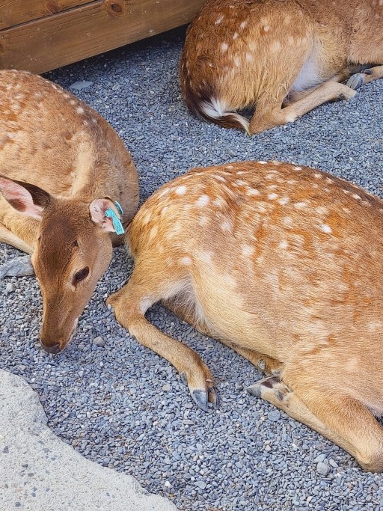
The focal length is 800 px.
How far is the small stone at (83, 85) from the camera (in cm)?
509.4
